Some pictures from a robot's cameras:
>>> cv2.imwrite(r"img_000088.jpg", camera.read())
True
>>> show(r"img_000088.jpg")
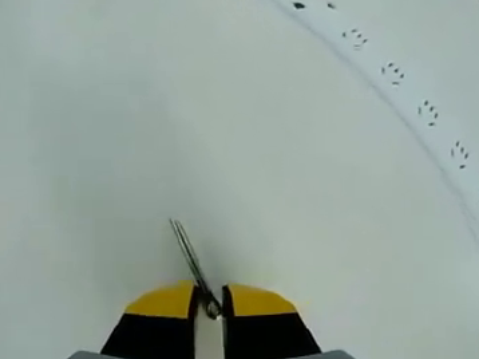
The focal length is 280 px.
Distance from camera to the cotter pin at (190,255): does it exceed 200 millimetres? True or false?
false
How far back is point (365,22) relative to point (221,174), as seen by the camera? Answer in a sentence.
That's about 64 millimetres.
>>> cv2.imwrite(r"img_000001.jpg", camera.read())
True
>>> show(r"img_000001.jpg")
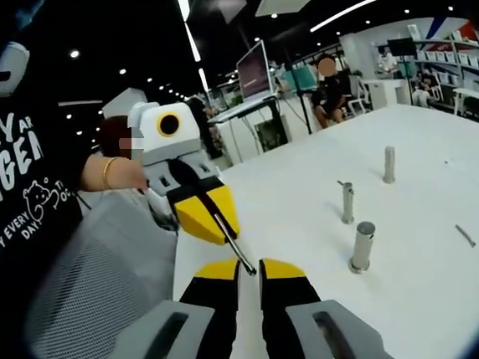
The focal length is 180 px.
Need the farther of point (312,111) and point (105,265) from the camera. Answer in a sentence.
My answer is point (312,111).
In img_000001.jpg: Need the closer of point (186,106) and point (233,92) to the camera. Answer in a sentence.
Pretty sure it's point (186,106).
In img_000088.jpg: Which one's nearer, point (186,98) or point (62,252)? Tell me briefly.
Point (62,252), by the look of it.
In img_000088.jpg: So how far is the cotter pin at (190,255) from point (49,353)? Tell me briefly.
Close to 88 millimetres.
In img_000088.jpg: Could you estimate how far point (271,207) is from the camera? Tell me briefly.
Approximately 133 millimetres.
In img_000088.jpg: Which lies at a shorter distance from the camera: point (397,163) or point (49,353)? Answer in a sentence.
Point (49,353) sits closer.
